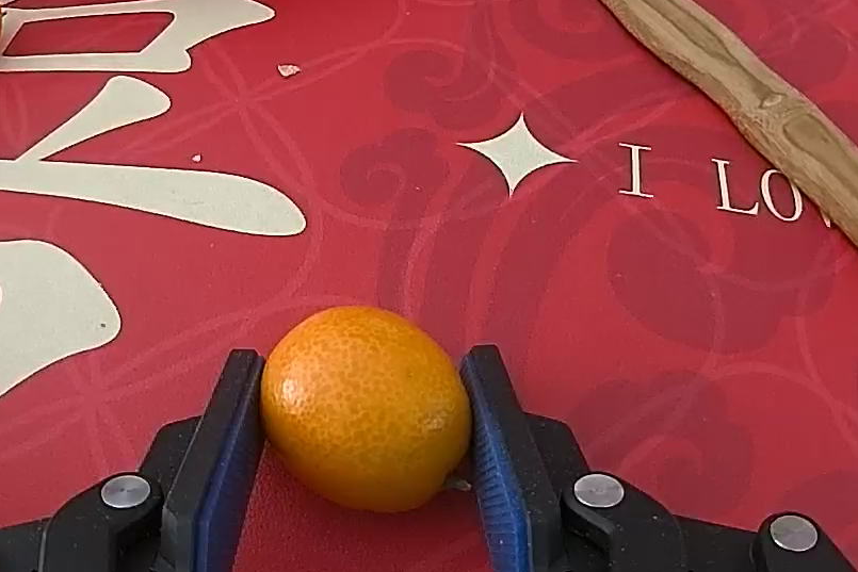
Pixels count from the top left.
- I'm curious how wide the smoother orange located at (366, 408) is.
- Roughly 3.6 cm
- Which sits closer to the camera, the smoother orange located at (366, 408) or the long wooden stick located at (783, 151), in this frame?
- The smoother orange
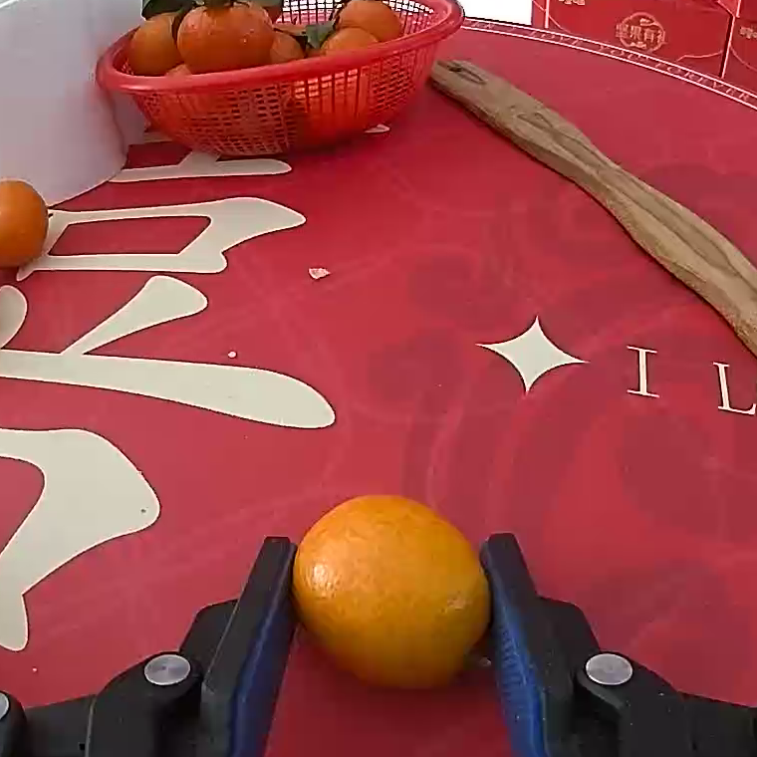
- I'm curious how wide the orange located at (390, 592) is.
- Roughly 3.7 cm
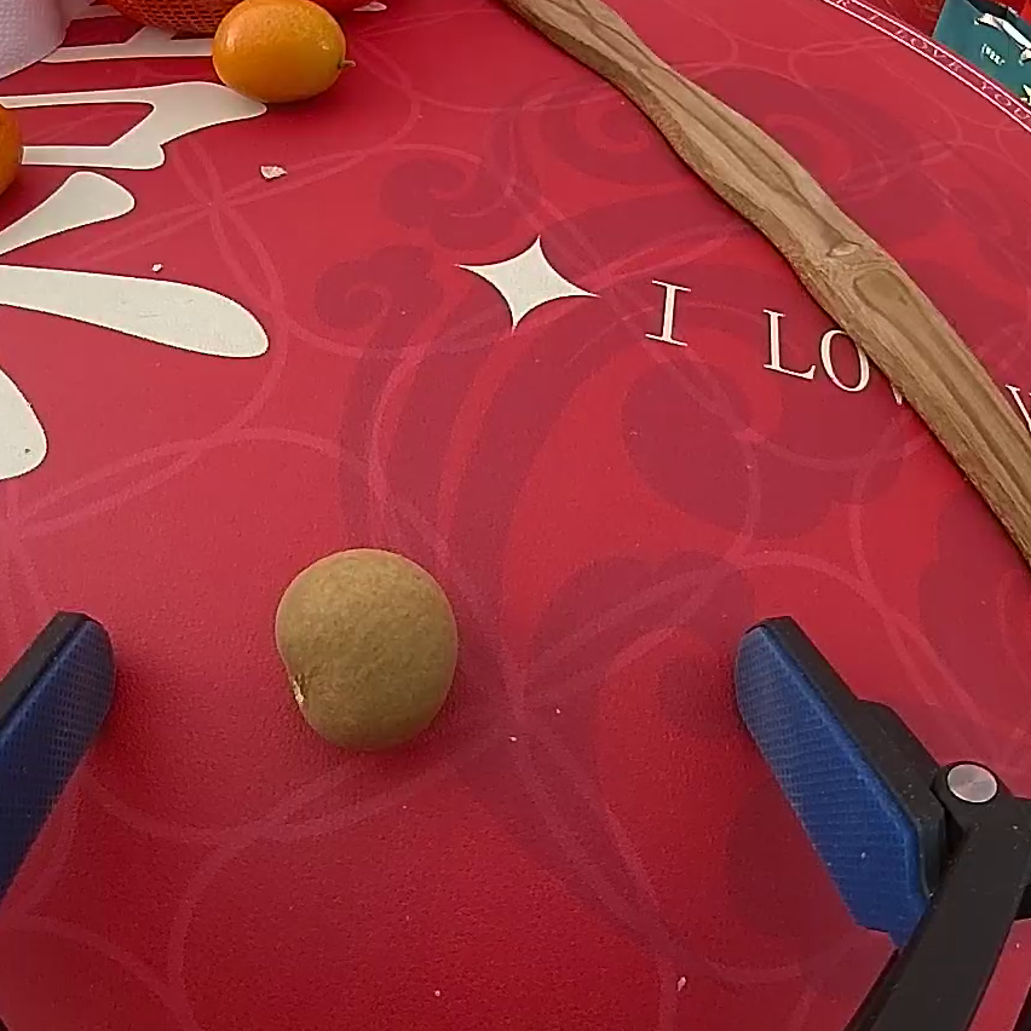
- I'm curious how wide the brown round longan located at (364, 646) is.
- Roughly 2.4 cm
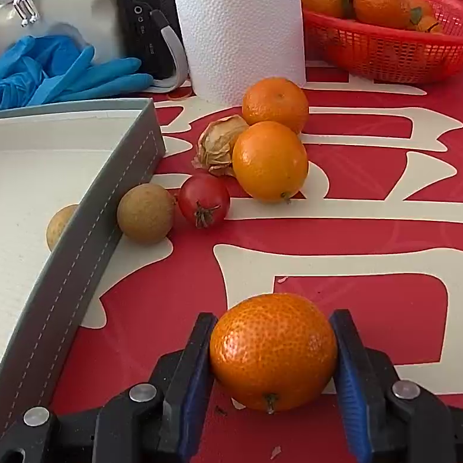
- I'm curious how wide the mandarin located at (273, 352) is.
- Roughly 3.5 cm
